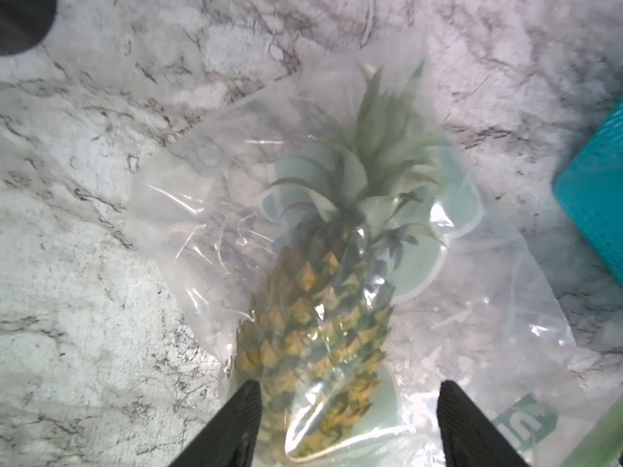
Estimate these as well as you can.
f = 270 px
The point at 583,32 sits 220 mm from the camera.
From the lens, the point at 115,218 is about 223 mm away.
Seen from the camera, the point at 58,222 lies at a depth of 221 mm.
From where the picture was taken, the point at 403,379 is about 249 mm away.
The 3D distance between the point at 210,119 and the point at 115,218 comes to 99 mm.
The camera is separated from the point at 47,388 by 235 mm.
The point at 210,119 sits 217 mm from the camera.
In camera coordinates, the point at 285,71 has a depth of 216 mm.
